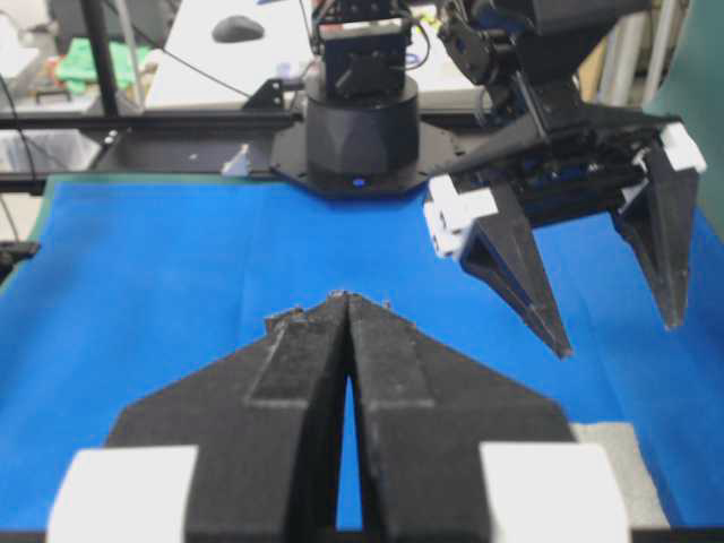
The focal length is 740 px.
Looking at the spot at pixel [115, 369] and the spot at pixel [448, 92], the camera sits closer to the spot at pixel [115, 369].
In this image, the depth of the spot at pixel [454, 208] is roughly 35 cm.
As far as I can tell, the spot at pixel [78, 250] is 69 cm from the camera.
The depth of the spot at pixel [398, 135] is 76 cm.
